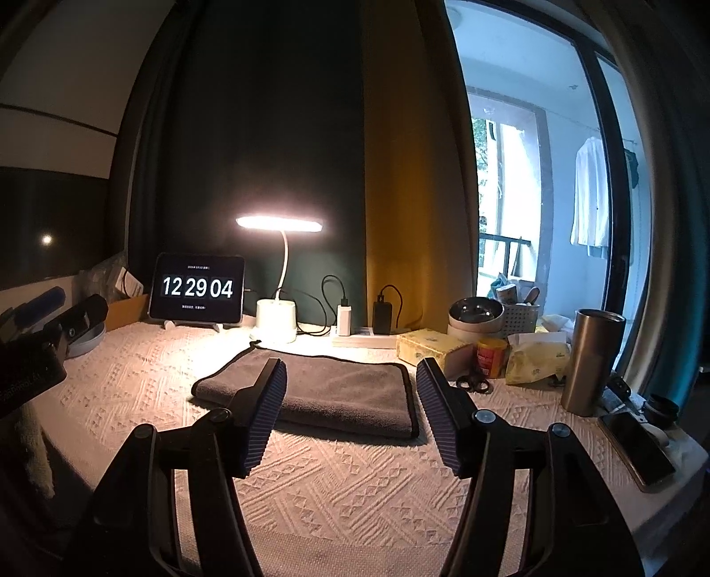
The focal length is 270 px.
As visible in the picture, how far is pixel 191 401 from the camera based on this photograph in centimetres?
30.8

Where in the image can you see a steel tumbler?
(590,362)

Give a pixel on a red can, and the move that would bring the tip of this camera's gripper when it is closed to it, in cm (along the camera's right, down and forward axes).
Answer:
(491,357), offset (24.4, 8.2, 29.7)

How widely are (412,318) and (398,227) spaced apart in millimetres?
218

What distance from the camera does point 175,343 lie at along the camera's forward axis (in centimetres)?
47.5

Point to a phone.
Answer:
(637, 448)

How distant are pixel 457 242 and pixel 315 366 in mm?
404

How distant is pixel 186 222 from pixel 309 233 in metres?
0.362

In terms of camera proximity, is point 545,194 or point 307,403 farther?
point 545,194

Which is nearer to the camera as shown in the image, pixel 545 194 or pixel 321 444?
pixel 321 444

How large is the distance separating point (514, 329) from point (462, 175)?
0.363 meters

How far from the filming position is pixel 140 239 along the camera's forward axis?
2.005ft

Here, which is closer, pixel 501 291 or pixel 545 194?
pixel 501 291

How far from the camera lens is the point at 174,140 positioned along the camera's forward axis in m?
0.584

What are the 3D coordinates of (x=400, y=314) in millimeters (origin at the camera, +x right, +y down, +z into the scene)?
(118, 58, 647)

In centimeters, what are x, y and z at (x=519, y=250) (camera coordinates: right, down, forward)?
(157.1, -36.7, 219.3)

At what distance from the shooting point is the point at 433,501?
7.27 inches

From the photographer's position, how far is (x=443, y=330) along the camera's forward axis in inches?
24.61

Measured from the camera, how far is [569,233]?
1.743 m

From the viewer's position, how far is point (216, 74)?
54.2 centimetres
